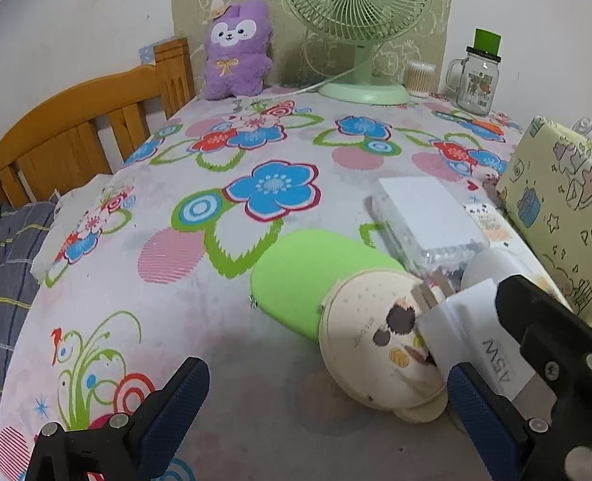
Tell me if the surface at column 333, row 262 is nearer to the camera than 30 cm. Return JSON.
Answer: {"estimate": true}
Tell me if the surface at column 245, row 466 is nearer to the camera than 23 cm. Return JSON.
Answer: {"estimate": true}
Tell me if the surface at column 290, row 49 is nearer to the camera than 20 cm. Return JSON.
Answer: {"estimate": false}
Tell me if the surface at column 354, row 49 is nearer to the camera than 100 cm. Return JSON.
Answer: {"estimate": true}
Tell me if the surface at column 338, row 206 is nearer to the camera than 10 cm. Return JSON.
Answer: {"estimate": false}
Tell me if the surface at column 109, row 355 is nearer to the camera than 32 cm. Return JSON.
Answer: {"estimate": true}
